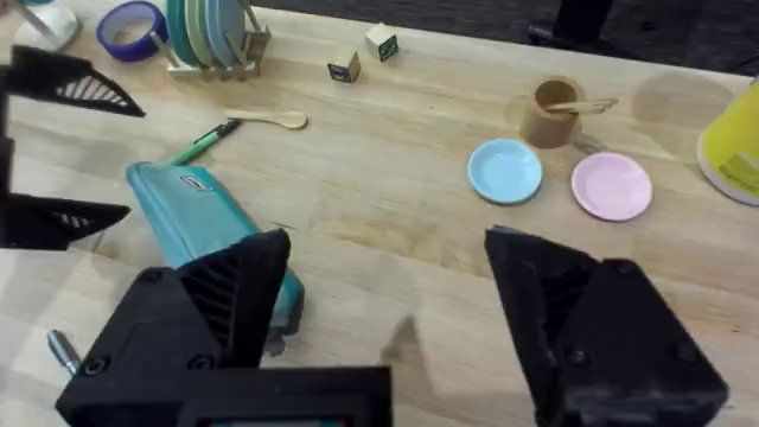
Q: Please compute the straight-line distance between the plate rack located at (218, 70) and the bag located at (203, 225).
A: Approx. 266 millimetres
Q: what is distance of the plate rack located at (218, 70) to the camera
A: Approx. 581 millimetres
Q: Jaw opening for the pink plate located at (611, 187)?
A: Approx. 80 millimetres
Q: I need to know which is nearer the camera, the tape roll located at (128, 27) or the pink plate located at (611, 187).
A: The pink plate
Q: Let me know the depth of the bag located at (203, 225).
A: Approx. 415 millimetres
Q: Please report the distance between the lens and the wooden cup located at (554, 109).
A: Approx. 457 millimetres
